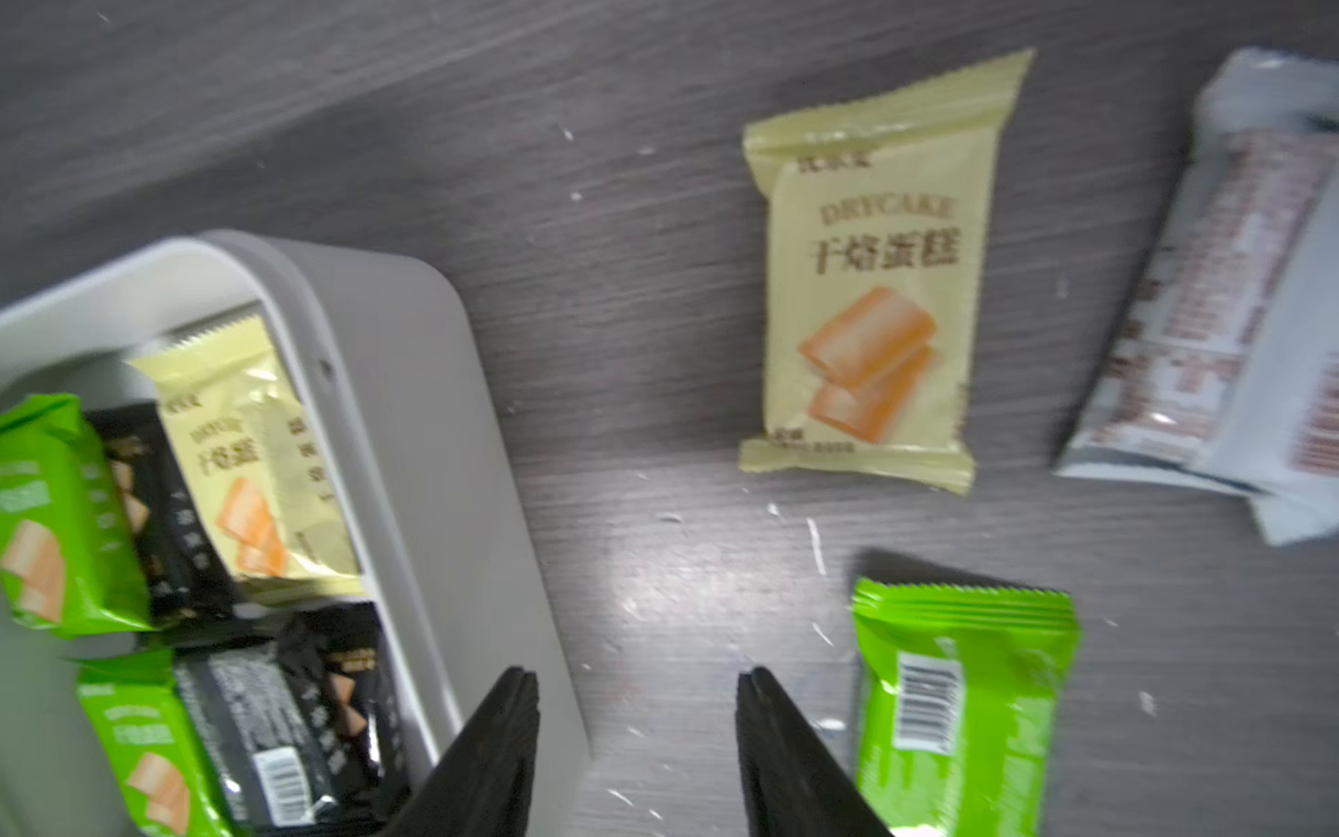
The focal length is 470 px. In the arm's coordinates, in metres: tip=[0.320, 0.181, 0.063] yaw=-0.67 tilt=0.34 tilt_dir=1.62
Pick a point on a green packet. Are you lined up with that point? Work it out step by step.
Green packet: at (969, 652)
Spot straight below the gripper: (692, 560)
Gap right in the image: about 0.074 m
Gap up in the image: about -0.010 m
Image right, in the arm's axes = (cos(yaw), sin(yaw)) = (cos(-0.67), sin(-0.67)) = (0.784, -0.621)
Image up, in the arm's axes = (-sin(yaw), cos(yaw)) = (0.621, 0.784)
Move = gap right * image right + gap up * image up = 0.074 * (0.784, -0.621) + (-0.010) * (0.621, 0.784) = (0.052, -0.054) m
New position = tip + move = (0.320, 0.181) + (0.052, -0.054) = (0.372, 0.127) m
Distance to move = sqrt(0.052^2 + (-0.054)^2) = 0.075 m
Lined up (within 0.02 m)? 0.075 >= 0.02, so no
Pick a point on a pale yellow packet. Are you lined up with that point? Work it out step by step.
Pale yellow packet: at (876, 172)
Spot straight below the gripper: (692, 560)
Gap right in the image: about 0.039 m
Gap up in the image: about 0.097 m
Image right, in the arm's axes = (cos(yaw), sin(yaw)) = (cos(-0.67), sin(-0.67)) = (0.784, -0.621)
Image up, in the arm's axes = (-sin(yaw), cos(yaw)) = (0.621, 0.784)
Move = gap right * image right + gap up * image up = 0.039 * (0.784, -0.621) + 0.097 * (0.621, 0.784) = (0.091, 0.052) m
New position = tip + move = (0.320, 0.181) + (0.091, 0.052) = (0.411, 0.233) m
Distance to move = sqrt(0.091^2 + 0.052^2) = 0.105 m
Lined up (within 0.02 m)? 0.105 >= 0.02, so no
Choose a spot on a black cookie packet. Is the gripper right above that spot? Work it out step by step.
Black cookie packet: at (192, 591)
Spot straight below the gripper: (692, 560)
Gap right in the image: about -0.171 m
Gap up in the image: about -0.021 m
Image right, in the arm's axes = (cos(yaw), sin(yaw)) = (cos(-0.67), sin(-0.67)) = (0.784, -0.621)
Image up, in the arm's axes = (-sin(yaw), cos(yaw)) = (0.621, 0.784)
Move = gap right * image right + gap up * image up = -0.171 * (0.784, -0.621) + (-0.021) * (0.621, 0.784) = (-0.147, 0.090) m
New position = tip + move = (0.320, 0.181) + (-0.147, 0.090) = (0.173, 0.271) m
Distance to move = sqrt((-0.147)^2 + 0.090^2) = 0.172 m
Lined up (within 0.02 m)? 0.172 >= 0.02, so no
